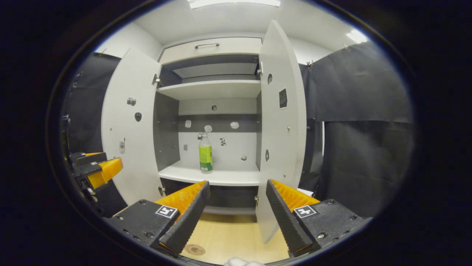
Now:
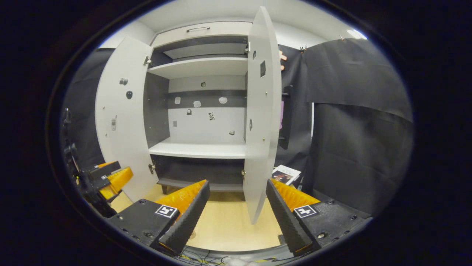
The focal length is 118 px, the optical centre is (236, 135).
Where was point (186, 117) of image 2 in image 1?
[197, 141]
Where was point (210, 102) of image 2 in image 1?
[221, 127]
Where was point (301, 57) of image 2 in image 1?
[309, 74]
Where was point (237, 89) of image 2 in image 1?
[249, 114]
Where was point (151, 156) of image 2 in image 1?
[161, 179]
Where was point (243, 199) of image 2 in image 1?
[255, 221]
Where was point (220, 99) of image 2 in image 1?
[232, 124]
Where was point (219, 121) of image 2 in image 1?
[230, 146]
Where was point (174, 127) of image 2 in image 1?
[185, 151]
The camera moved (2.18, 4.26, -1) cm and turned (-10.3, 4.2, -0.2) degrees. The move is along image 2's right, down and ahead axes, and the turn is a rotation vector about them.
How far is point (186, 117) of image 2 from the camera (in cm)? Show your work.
Same point in image 1: (197, 141)
Lens distortion: small
With the camera's turn undone = (197, 141) rotated by (10.3, -4.2, 0.2) degrees = (187, 119)
Disparity in y = 119 − 117 = 2 px, too small to triangulate
Depth ≈ 69.2 cm
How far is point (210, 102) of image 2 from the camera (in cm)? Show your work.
Same point in image 1: (221, 127)
Lens distortion: too large to triangulate
Depth ≈ 67.9 cm
